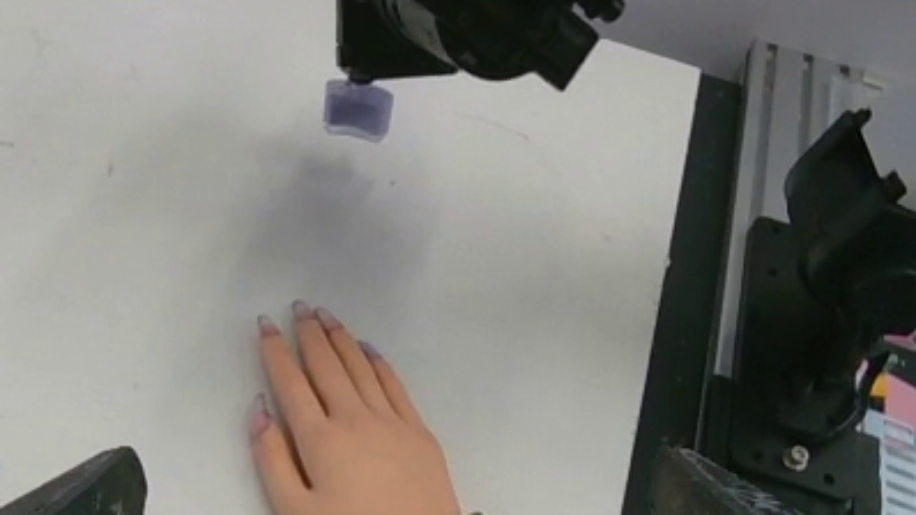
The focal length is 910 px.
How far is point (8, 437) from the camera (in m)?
0.440
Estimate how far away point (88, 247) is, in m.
0.512
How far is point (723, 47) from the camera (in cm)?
73.1
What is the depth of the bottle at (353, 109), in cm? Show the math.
True size: about 3.8 cm
Edge pixels: (322, 105), (390, 115)
Size in pixels = sqrt((390 - 322)^2 + (115 - 105)^2) = 69 px
Distance = focal length * true size / size in pixels = 910 * 3.8 / 69 = 50.1 cm
